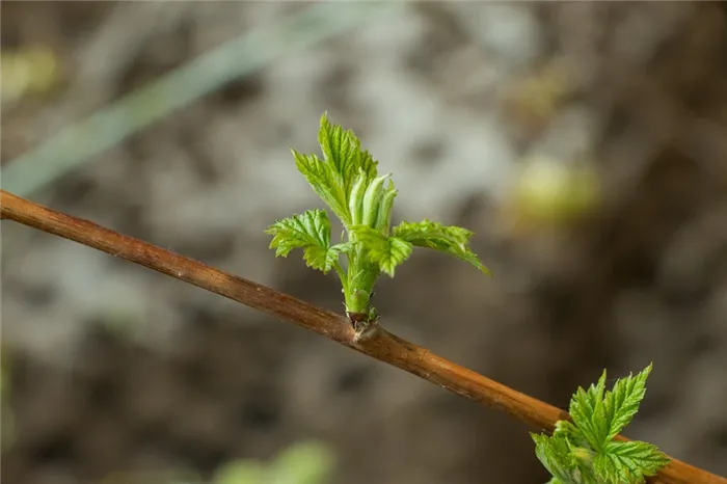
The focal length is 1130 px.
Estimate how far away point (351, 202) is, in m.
0.23
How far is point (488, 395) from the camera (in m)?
0.23
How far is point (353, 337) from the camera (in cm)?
22.7
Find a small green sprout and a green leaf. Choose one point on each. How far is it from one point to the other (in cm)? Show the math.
Small green sprout: at (358, 223), depth ~ 23.0 cm
Green leaf: at (440, 240), depth ~ 22.4 cm
Offset in the image plane ~ 1.7 cm
Depth offset = 23.0 - 22.4 = 0.6 cm
Total distance = sqrt(offset in the image plane**2 + depth offset**2) = sqrt(1.7**2 + 0.6**2) = 1.8 cm
